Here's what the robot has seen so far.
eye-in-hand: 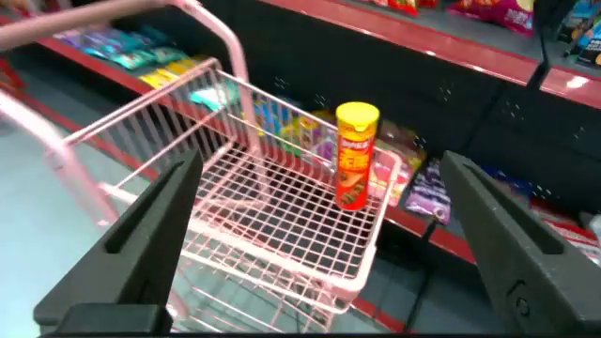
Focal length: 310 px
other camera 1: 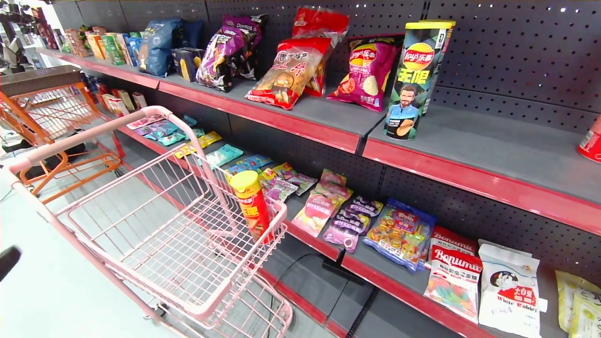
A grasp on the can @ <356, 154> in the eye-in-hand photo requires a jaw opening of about 2.4 inches.
